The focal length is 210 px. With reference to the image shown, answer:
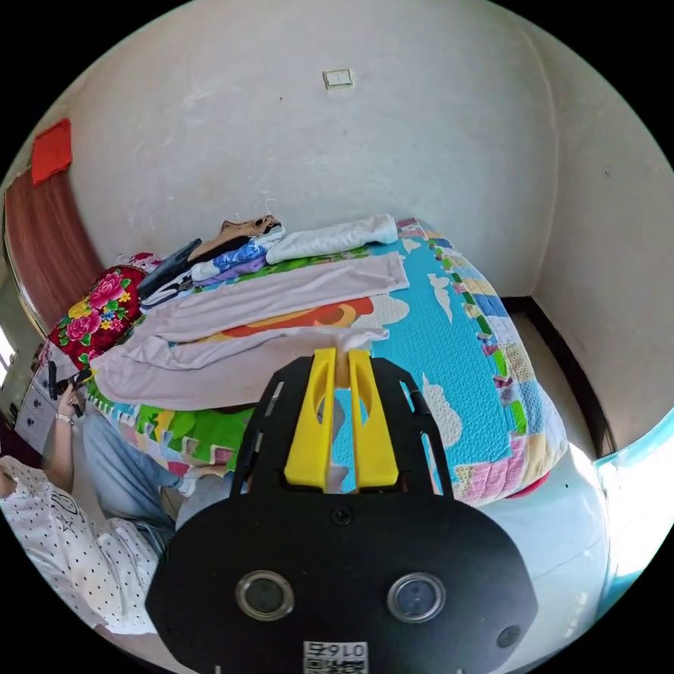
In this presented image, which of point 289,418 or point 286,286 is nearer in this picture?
point 289,418

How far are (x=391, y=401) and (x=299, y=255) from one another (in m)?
0.829

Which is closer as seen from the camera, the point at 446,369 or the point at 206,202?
the point at 446,369

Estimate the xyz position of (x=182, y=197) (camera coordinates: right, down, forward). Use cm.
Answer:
(-93.9, -86.6, 94.6)

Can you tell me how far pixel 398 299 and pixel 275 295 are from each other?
0.356 meters

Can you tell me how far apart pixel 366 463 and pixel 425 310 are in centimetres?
42.0

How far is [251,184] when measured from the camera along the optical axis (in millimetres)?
939

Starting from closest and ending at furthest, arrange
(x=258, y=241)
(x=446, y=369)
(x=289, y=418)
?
(x=289, y=418) → (x=446, y=369) → (x=258, y=241)

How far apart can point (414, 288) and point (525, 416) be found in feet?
1.217

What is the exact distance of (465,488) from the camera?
0.630 feet

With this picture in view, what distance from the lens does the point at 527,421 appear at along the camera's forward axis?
0.217 meters

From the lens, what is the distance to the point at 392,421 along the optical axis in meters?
0.073

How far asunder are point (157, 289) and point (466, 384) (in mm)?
1345

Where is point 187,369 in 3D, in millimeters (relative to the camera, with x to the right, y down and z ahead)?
(-385, 77, 464)

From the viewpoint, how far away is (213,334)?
555 mm

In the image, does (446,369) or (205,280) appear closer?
(446,369)

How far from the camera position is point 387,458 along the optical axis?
0.061 m

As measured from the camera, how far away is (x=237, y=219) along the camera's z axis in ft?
3.527

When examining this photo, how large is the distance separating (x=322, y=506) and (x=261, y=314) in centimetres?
55.8

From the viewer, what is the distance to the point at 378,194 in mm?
955

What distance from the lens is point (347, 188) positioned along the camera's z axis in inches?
37.24

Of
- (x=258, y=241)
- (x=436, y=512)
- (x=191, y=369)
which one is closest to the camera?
(x=436, y=512)

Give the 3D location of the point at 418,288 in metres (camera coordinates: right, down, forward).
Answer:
(0.197, -0.121, 0.491)
